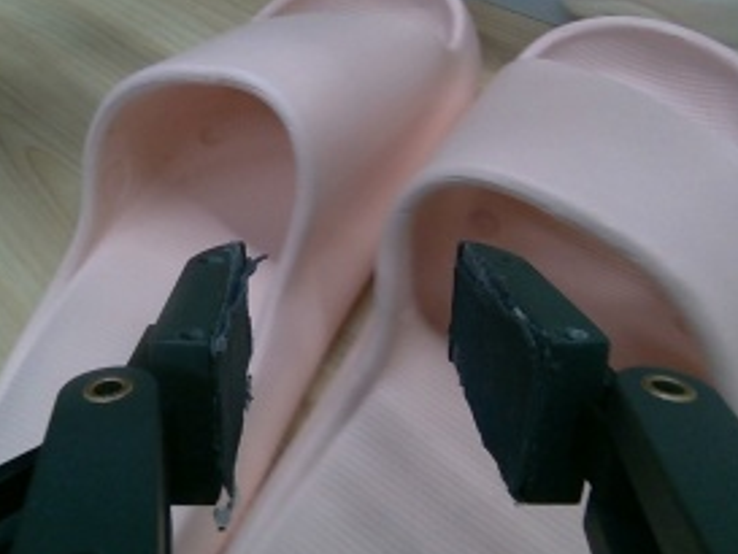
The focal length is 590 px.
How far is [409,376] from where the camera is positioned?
0.19m

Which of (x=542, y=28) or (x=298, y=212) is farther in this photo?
(x=542, y=28)

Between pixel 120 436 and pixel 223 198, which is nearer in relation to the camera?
pixel 120 436

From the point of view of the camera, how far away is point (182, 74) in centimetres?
15.9

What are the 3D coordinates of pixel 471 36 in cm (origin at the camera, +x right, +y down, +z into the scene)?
(3.8, -9.1, 22.3)

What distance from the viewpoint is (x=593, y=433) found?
0.253 feet

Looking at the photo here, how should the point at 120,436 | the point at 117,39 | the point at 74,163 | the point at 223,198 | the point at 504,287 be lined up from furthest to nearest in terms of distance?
the point at 117,39 > the point at 74,163 > the point at 223,198 > the point at 504,287 > the point at 120,436

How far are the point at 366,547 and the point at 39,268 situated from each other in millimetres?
166

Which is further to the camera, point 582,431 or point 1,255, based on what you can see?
point 1,255

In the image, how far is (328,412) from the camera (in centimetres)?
18.7

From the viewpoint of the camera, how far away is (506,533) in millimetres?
167

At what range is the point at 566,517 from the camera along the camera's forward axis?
0.17 m

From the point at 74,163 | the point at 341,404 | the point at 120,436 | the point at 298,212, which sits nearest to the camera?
the point at 120,436

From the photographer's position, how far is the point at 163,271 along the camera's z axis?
0.677 feet

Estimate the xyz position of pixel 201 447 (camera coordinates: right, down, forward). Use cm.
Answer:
(-2.2, 2.2, 7.4)

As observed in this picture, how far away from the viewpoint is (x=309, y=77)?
0.17 m

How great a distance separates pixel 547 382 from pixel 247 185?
6.80 inches

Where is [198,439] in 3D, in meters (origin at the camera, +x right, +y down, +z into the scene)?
(-0.022, 0.021, 0.074)

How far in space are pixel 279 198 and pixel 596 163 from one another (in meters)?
0.12

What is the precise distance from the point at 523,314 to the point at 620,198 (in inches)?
2.44

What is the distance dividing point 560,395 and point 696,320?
6.6 centimetres

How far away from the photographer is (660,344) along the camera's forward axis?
187mm
